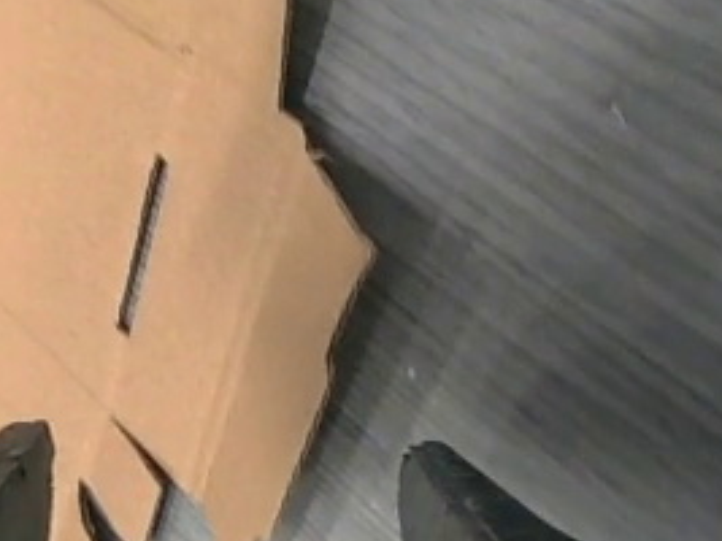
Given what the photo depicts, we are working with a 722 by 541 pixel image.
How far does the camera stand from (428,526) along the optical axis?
0.392ft

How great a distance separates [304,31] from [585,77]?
1.83 inches

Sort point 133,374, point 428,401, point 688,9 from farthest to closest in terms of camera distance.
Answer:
point 133,374
point 428,401
point 688,9

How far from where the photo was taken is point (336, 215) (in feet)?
0.53

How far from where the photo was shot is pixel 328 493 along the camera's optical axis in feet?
0.59

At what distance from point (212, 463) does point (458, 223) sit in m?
0.07

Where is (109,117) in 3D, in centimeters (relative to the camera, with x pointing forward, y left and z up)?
(19.3, 4.6, 2.8)

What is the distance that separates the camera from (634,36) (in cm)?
12.9

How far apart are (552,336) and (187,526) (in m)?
0.10

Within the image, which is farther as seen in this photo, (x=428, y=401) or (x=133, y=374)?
(x=133, y=374)

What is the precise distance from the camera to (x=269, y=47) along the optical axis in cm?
16.2

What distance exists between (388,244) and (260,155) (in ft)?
0.09

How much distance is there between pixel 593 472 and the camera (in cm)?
14.5

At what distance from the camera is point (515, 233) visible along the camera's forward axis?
144 mm

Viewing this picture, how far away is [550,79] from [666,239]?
0.96 inches

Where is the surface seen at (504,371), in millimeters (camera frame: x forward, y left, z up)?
(151, -20, -14)

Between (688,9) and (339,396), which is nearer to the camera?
(688,9)

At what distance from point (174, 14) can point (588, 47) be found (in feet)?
0.24

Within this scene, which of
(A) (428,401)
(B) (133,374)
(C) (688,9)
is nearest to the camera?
(C) (688,9)

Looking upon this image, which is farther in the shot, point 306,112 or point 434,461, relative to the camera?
point 306,112

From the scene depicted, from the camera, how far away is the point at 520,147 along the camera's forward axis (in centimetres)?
14.1

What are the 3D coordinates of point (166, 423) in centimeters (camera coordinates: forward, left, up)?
(20.2, 3.8, -3.0)

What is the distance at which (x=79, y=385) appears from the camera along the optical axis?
0.22 meters
